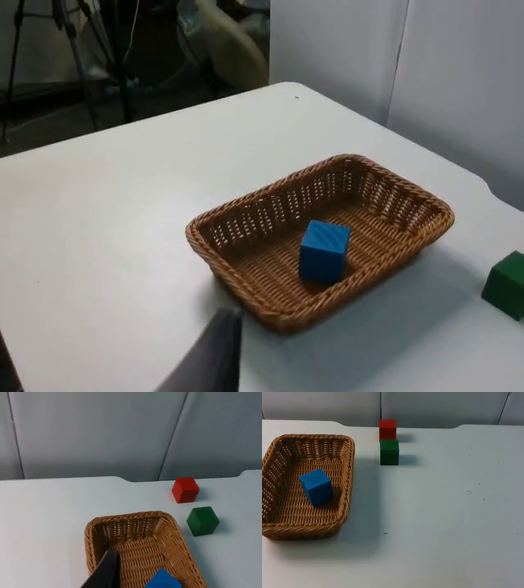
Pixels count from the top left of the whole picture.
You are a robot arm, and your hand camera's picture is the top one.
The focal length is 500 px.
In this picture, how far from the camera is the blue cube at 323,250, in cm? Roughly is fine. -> I'd estimate 56cm.
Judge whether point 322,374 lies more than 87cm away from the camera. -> No.
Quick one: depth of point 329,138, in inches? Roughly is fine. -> It's about 36in away.
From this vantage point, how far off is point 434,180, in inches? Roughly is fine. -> Depth: 32in.
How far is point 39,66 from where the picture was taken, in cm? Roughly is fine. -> Maybe 233cm.
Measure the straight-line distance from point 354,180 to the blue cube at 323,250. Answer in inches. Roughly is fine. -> Straight line: 8in.
